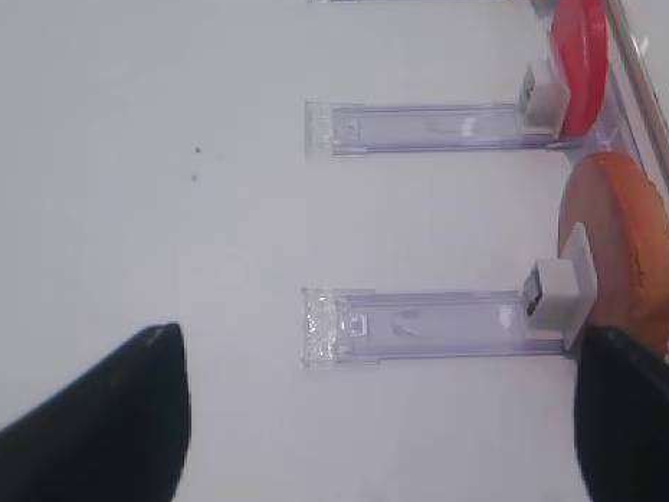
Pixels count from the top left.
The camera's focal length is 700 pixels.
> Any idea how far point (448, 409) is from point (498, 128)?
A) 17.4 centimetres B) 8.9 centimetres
A
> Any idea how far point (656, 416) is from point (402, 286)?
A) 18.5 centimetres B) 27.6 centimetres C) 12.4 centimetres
B
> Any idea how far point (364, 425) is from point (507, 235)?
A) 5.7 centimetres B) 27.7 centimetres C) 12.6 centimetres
C
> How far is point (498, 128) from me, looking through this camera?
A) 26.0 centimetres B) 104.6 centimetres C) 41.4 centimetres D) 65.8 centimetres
C
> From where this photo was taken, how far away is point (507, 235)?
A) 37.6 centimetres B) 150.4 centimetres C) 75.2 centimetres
A
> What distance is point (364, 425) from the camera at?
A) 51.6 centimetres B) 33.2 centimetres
B
